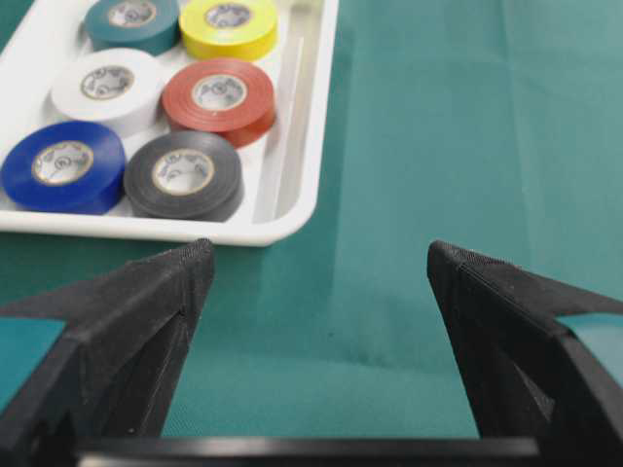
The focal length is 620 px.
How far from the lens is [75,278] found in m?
0.353

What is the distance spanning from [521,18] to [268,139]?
9.60 inches

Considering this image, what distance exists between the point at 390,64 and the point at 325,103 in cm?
11.2

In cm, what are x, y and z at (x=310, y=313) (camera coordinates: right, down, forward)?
(0.5, 4.5, 33.4)

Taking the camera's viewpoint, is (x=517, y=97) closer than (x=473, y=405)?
No

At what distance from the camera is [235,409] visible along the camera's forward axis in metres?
0.302

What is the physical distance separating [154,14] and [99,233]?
23.6 cm

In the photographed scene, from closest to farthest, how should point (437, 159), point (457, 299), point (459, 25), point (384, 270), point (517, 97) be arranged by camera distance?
point (457, 299) < point (384, 270) < point (437, 159) < point (517, 97) < point (459, 25)

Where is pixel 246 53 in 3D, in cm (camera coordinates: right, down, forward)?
(-4.1, -13.1, 46.0)

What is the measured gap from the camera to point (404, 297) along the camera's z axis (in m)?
0.339

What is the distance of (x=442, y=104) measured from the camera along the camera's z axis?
0.438 m

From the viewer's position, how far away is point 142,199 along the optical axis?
0.359 metres

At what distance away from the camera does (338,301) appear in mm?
338

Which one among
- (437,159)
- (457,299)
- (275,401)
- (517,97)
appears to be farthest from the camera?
(517,97)

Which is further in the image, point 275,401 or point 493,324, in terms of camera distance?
point 275,401

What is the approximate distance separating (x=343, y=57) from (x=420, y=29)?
0.072 m

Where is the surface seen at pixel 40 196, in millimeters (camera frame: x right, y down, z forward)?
(-154, -20, 365)

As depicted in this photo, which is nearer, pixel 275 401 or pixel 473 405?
pixel 473 405

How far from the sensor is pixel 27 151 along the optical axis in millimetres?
387

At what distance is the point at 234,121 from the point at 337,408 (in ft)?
0.639

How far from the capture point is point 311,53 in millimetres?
447

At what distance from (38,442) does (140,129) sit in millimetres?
354

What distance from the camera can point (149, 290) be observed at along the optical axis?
0.395 feet
